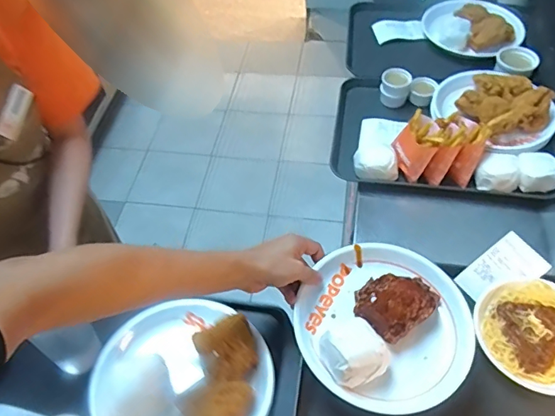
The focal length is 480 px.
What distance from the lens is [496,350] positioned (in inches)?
25.34

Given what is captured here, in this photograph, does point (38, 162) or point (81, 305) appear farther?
point (38, 162)

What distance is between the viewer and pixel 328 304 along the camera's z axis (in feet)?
2.068

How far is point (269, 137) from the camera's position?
6.772 ft

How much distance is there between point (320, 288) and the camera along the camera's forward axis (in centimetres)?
63.2

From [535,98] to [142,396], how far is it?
0.801 m

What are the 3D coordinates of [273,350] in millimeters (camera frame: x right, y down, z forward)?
(-6, 195, 642)

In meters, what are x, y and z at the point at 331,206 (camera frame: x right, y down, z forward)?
(0.204, -0.004, 1.816)

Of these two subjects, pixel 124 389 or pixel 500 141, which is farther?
pixel 500 141

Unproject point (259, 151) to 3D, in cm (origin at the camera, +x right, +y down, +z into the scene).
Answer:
(-7.5, -23.3, 202.0)

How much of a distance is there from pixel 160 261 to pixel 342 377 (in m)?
0.248

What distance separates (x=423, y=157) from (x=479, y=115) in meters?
0.143

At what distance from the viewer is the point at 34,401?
0.637 meters

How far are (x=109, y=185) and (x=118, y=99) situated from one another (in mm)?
505

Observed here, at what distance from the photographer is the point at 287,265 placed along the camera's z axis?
57.0 cm

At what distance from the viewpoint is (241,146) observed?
2047 millimetres

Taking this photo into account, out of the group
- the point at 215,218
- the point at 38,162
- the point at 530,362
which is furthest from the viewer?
the point at 215,218

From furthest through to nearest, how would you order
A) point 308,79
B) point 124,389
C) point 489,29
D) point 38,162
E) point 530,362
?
point 308,79 > point 489,29 > point 38,162 > point 530,362 > point 124,389

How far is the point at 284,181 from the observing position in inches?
75.08

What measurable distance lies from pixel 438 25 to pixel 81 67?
779mm

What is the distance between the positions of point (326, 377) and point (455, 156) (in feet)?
1.493

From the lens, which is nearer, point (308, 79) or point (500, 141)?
point (500, 141)

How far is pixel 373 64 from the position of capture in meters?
1.078
